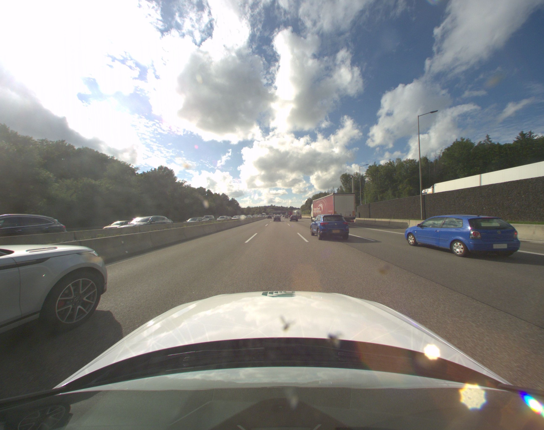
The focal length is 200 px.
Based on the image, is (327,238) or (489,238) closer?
(489,238)

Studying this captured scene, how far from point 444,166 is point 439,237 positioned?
3484 inches

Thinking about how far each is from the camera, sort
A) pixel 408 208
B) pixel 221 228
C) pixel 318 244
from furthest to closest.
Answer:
1. pixel 408 208
2. pixel 221 228
3. pixel 318 244

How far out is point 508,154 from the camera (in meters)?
70.5

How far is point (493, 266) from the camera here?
561cm

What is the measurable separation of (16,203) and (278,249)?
38.1 m

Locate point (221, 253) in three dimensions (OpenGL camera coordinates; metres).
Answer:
(-2.16, -1.58, -8.14)

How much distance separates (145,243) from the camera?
951 centimetres

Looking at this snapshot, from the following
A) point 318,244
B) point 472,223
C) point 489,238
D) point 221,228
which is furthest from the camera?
point 221,228

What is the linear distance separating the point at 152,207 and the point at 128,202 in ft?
28.3

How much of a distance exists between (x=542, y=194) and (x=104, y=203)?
2263 inches

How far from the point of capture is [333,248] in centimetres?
872

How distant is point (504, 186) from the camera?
15.0 meters

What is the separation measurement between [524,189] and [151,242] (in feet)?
76.8

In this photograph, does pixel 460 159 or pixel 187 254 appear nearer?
pixel 187 254

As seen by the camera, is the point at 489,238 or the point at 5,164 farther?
the point at 5,164

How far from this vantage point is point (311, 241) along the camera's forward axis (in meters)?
11.3

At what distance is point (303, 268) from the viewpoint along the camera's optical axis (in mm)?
5841

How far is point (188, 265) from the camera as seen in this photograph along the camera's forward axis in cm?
632

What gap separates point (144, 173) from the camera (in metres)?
62.0

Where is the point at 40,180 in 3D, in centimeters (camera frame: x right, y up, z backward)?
(-3329, 462, -2878)

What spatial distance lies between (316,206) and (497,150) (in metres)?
80.5

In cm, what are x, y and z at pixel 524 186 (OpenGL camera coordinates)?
(1682, 183, -1377)
